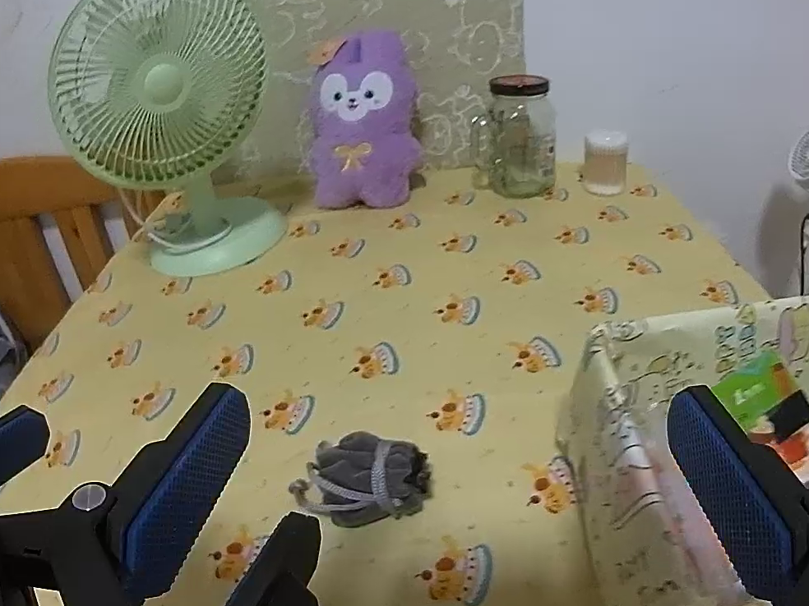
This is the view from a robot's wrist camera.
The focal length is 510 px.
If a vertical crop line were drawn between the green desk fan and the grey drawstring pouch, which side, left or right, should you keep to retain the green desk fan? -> left
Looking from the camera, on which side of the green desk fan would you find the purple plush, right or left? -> right
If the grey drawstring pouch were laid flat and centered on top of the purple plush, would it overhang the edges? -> no
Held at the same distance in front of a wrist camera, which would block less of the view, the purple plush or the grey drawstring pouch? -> the grey drawstring pouch
